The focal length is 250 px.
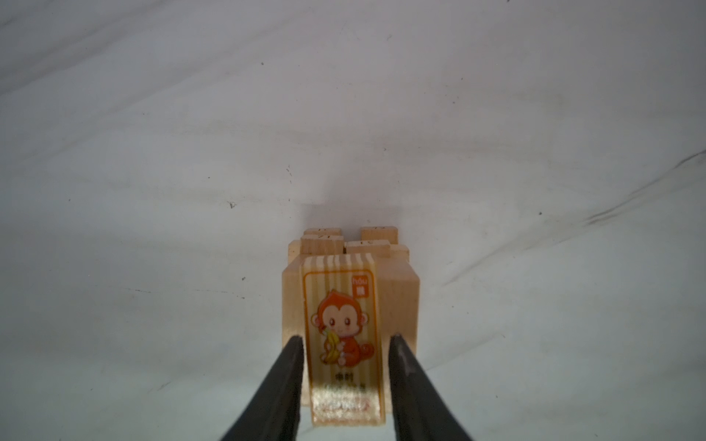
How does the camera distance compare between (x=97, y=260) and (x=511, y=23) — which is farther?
(x=97, y=260)

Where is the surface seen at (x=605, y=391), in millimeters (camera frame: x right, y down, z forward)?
(185, 121, 174)

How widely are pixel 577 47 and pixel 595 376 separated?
212 mm

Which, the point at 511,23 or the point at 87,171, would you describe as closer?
the point at 511,23

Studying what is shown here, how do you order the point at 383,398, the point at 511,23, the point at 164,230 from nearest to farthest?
the point at 383,398 < the point at 511,23 < the point at 164,230

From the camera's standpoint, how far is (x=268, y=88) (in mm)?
175

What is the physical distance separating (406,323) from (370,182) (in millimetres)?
93

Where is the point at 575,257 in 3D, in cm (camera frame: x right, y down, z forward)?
(15.9, 3.2, 17.0)

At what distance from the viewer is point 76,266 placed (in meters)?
0.193

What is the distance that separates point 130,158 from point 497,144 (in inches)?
10.44

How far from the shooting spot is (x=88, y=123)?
0.185 metres

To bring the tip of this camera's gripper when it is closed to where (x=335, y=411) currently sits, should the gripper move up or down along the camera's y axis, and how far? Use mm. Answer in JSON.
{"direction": "down", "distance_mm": 19}

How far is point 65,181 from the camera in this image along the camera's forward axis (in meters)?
0.189

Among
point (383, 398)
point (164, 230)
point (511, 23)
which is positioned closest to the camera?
point (383, 398)

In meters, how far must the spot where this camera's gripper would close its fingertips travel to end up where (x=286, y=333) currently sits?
0.030

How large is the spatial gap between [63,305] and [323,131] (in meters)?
0.242

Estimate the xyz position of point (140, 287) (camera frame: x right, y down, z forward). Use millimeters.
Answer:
(-157, 58, 190)

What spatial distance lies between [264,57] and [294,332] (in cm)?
16.8

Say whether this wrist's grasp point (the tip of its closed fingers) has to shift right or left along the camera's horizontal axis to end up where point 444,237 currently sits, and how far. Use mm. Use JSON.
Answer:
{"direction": "right", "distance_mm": 72}

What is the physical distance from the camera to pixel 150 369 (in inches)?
7.66

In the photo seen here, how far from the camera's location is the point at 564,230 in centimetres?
16.9

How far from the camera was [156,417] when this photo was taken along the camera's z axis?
0.197 metres

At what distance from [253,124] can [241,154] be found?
0.022 meters

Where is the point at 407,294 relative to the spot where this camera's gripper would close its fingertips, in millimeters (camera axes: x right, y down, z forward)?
(29, -15, 15)

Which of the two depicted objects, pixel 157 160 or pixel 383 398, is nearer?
pixel 383 398

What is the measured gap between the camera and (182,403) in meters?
0.195

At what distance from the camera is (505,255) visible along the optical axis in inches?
6.80
